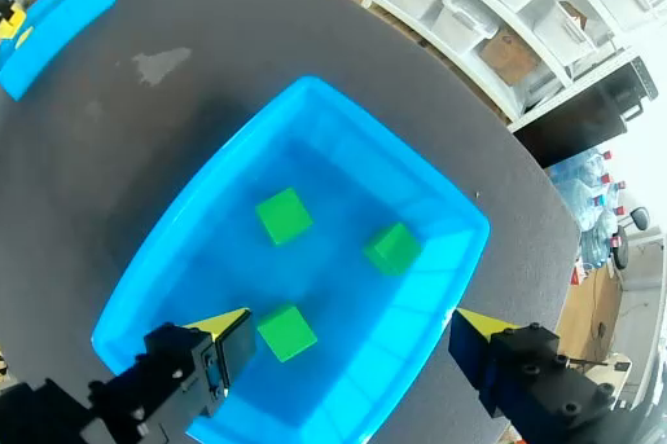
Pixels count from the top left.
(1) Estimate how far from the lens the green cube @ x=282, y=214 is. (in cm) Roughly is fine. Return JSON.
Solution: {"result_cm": 17}
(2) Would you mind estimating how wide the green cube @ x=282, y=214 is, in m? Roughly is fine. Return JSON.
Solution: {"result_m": 0.03}
